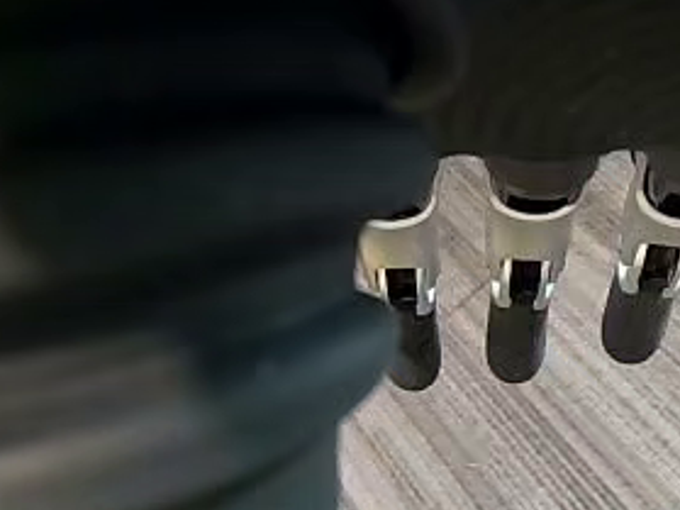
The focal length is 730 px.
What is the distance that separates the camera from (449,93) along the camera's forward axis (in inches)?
2.81

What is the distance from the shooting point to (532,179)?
0.380 ft

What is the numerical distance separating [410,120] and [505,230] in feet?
0.273

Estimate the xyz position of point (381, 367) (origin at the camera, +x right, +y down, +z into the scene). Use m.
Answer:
(0.004, 0.010, 0.069)

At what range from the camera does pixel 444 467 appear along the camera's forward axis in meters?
0.658

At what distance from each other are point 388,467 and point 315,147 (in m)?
0.667

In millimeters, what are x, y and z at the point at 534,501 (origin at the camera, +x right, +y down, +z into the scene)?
(165, 210, 597)

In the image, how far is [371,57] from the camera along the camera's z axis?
0.194ft

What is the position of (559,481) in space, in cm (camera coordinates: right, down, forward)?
(18.5, 19.1, 59.3)

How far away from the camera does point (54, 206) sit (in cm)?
5.1

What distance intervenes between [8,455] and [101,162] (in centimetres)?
2.1

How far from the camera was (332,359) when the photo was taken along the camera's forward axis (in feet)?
0.205

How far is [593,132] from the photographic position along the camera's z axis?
0.080 m

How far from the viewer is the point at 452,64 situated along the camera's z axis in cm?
6.6

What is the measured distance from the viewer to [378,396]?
736mm

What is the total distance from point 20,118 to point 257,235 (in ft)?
0.051
